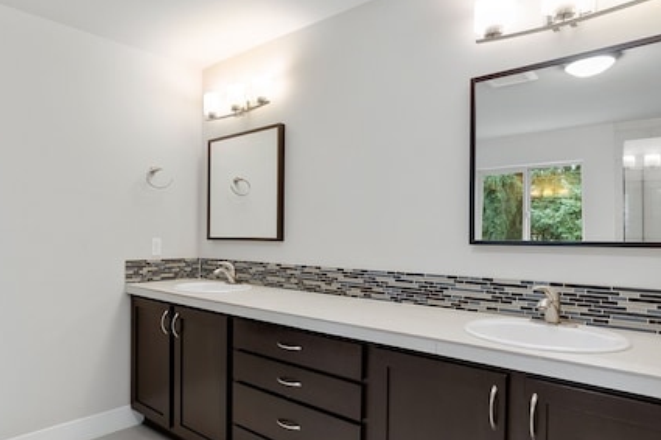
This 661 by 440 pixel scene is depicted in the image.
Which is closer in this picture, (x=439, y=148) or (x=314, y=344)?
(x=314, y=344)

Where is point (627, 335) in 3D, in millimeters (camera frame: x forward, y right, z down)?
(1721, 1011, 400)

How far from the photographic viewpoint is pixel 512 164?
2.07 meters

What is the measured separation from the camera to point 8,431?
2.29 m

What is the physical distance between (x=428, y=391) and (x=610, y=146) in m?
1.12

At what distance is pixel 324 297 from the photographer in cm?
252

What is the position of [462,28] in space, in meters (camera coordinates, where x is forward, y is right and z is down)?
(2.22, 0.58, -0.86)

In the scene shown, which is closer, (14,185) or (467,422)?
(467,422)

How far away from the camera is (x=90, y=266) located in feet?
8.81

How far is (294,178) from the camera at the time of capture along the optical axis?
2.81 meters

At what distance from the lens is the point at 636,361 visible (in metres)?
1.35

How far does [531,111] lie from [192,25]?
6.22 ft

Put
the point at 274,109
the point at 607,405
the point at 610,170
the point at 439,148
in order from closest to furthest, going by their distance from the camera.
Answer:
the point at 607,405 < the point at 610,170 < the point at 439,148 < the point at 274,109

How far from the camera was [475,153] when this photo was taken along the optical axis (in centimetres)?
214

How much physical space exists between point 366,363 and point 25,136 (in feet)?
7.12

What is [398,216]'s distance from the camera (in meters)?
2.37

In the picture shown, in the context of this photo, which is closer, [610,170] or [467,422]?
[467,422]

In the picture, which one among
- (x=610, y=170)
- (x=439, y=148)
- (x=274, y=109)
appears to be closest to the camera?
(x=610, y=170)

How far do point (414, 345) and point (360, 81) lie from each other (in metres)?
1.49

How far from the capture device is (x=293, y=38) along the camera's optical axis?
113 inches

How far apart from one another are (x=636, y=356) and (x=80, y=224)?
2685 millimetres

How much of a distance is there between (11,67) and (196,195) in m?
1.37

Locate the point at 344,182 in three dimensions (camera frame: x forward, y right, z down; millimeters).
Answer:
(2584, 65, -201)
